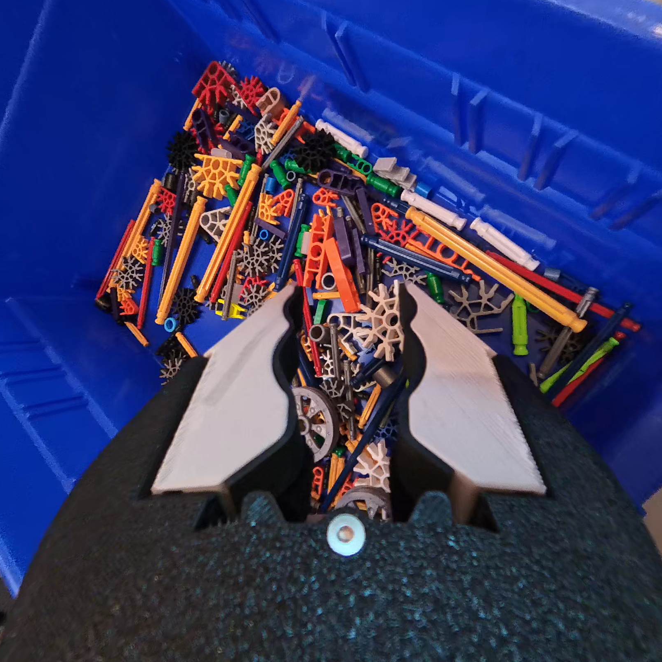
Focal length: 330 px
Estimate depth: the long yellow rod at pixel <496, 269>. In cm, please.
13.4 cm from the camera.
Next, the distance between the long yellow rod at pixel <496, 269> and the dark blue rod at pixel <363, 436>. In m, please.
Around 0.098 m, point to point.
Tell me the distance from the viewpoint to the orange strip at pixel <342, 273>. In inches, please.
I'd estimate 6.5 in.
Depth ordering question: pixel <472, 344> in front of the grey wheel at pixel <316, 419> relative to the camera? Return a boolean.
true
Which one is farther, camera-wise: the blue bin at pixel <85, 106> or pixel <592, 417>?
The blue bin at pixel <85, 106> is deeper.
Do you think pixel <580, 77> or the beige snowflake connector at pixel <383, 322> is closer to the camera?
Pixel <580, 77> is the nearer one.
